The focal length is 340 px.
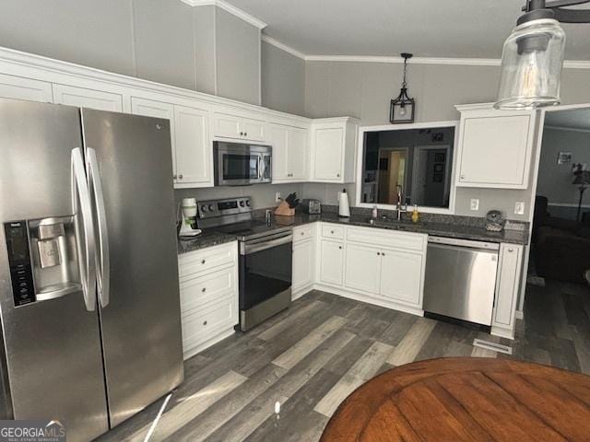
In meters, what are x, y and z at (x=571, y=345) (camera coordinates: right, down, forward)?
(2.51, 1.13, 3.04)

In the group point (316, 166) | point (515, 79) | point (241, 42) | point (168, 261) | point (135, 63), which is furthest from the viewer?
point (316, 166)

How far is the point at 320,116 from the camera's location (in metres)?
4.70

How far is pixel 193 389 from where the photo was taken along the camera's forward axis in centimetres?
239

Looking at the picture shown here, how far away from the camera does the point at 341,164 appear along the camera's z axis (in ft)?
14.0

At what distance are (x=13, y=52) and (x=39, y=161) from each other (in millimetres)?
724

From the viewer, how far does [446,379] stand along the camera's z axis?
1.23 metres

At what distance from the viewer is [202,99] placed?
291 cm

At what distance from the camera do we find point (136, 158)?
1955 millimetres

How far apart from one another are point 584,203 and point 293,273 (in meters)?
8.12

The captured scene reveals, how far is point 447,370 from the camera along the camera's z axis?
1291 millimetres

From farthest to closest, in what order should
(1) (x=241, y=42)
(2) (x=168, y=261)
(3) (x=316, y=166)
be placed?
(3) (x=316, y=166) → (1) (x=241, y=42) → (2) (x=168, y=261)

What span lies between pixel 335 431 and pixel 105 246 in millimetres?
1448

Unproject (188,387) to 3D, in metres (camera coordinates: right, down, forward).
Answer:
(-0.77, 1.20, 2.42)

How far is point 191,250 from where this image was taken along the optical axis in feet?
8.52

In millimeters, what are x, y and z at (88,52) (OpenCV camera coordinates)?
(-1507, -1232, 2441)

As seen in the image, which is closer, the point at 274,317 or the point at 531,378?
the point at 531,378

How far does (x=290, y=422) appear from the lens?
211cm

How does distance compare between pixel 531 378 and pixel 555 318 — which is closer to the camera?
pixel 531 378

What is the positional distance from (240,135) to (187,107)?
657mm

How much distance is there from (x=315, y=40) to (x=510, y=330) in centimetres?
363

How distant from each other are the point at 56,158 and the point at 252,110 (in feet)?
7.00

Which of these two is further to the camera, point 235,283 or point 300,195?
point 300,195
